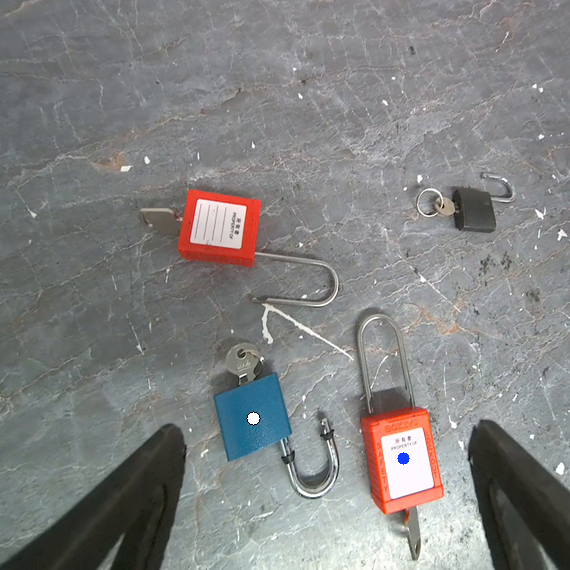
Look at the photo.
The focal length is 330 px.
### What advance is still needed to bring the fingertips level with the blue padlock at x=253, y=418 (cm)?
The blue padlock at x=253, y=418: 7.1 cm.

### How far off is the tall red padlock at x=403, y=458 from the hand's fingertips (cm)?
Roughly 12.4 cm.

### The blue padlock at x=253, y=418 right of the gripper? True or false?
false

